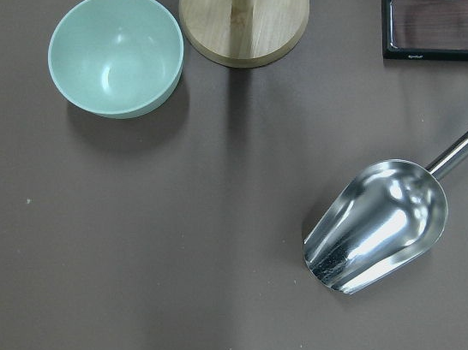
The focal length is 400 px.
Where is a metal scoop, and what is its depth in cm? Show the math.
Location: (388, 216)
Endpoints: (379, 162), (443, 226)
Size in pixels = √((443 - 379)² + (226 - 162)²) = 91 px
Actual size ≈ 8.6 cm
Distance = focal length × actual size / size in pixels = 400 × 8.6 / 91 = 37.8 cm
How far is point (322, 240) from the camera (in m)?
0.40
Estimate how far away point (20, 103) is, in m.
0.45
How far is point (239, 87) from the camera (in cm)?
44.9
